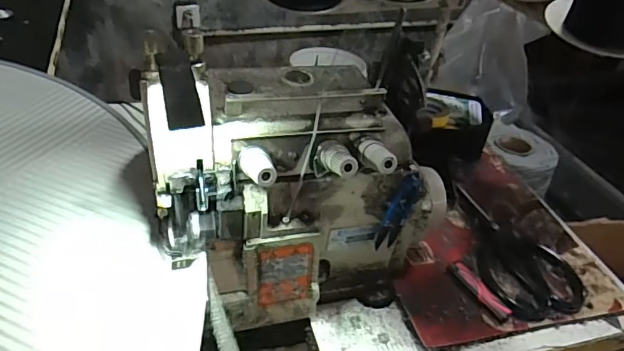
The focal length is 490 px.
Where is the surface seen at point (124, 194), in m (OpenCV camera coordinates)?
(-0.174, 0.017, 0.449)

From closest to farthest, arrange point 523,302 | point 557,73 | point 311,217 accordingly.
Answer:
point 311,217 → point 523,302 → point 557,73

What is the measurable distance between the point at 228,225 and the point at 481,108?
1.672 ft

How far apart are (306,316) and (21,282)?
0.252 meters

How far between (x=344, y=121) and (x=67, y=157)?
284 millimetres

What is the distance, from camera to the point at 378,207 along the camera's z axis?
0.471 meters

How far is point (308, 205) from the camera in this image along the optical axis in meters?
0.445

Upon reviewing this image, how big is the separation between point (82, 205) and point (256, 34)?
170.7cm

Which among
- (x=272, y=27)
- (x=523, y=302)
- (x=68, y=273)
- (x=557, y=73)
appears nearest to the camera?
(x=68, y=273)

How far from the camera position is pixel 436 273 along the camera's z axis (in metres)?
0.554

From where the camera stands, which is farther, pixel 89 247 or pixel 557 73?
pixel 557 73

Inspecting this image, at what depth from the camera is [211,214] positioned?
1.333 feet

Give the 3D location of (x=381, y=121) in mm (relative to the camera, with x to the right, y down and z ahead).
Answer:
(61, -47, 426)

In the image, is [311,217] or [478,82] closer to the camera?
[311,217]

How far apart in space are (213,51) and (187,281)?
1.735 meters

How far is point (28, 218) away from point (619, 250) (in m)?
1.182

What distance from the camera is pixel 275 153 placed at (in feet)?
1.317

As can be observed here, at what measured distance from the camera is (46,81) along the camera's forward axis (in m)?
0.582

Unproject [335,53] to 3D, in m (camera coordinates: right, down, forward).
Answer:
(0.095, -0.502, 1.999)

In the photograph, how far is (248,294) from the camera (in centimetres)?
45.2

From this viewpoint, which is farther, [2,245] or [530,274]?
[530,274]

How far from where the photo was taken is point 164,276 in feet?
1.291

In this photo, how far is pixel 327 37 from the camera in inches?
85.47
